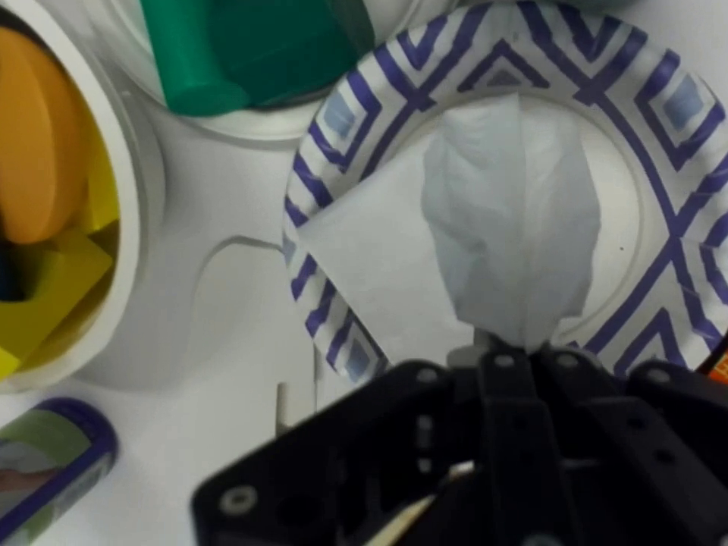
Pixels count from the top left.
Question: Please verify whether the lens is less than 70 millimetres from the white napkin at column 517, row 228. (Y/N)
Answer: N

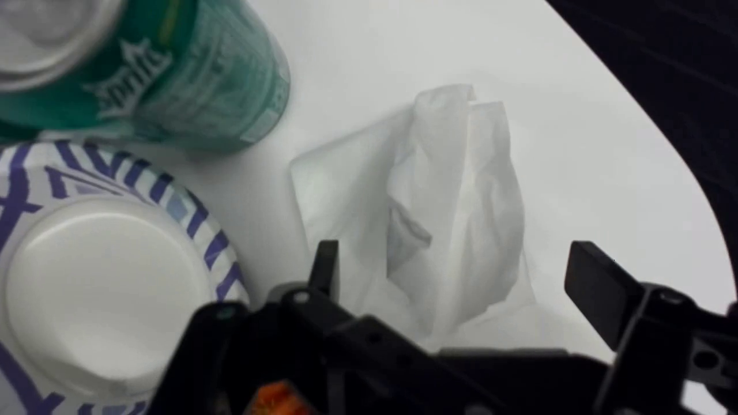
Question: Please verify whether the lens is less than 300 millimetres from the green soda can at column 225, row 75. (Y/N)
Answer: Y

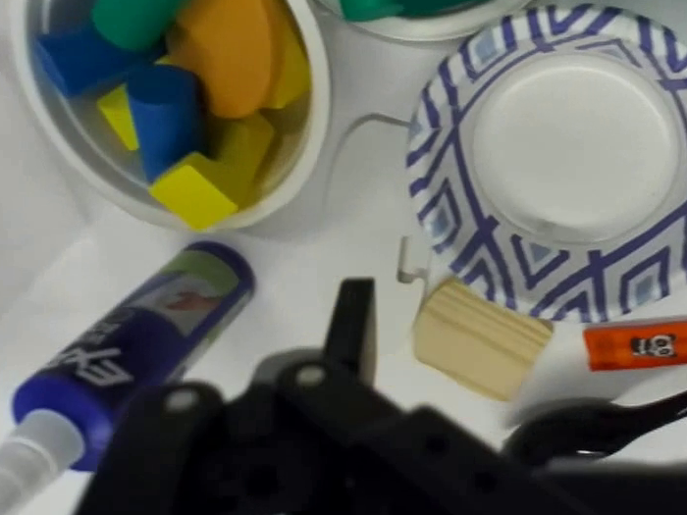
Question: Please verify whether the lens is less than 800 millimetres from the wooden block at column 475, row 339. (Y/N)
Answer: Y

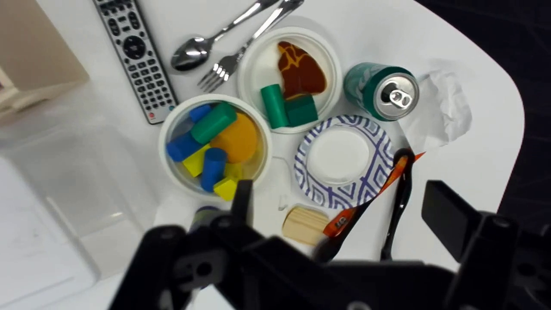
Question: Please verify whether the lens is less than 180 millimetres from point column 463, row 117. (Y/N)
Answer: N

